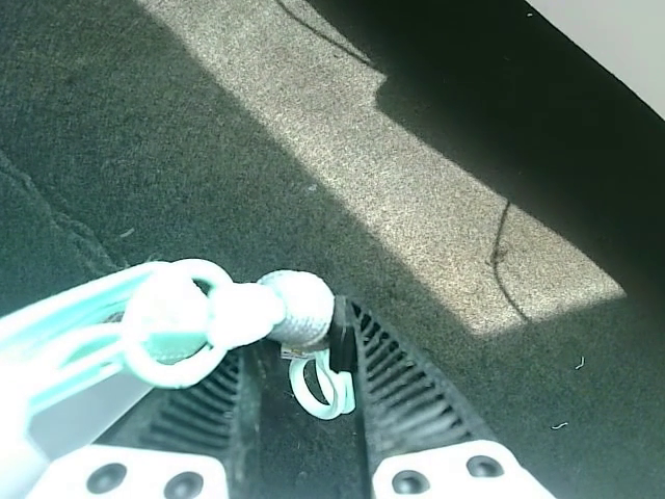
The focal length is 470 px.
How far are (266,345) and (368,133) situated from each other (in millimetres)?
143

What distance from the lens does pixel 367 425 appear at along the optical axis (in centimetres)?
8.9

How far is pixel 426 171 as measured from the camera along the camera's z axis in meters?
0.232

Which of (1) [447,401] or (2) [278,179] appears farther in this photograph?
(2) [278,179]

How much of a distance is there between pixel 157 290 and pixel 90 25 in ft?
0.627

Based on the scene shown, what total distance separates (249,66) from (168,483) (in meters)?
0.198

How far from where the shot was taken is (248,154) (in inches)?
8.78

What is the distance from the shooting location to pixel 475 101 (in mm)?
236

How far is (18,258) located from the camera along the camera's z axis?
0.690 ft

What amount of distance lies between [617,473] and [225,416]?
0.228 m

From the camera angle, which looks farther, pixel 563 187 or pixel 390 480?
pixel 563 187

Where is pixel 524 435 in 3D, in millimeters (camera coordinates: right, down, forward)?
(88, 90, 230)

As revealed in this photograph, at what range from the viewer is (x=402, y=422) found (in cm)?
9.1

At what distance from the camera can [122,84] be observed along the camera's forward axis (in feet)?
0.714

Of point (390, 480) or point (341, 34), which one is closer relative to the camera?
point (390, 480)

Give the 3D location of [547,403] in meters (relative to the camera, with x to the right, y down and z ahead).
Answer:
(0.100, 0.076, 0.232)

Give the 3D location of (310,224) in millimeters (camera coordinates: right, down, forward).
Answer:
(-16, -12, 226)

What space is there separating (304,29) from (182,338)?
18.6cm

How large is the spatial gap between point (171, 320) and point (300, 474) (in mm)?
158

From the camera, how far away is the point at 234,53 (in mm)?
223

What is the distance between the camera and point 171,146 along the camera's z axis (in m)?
0.219
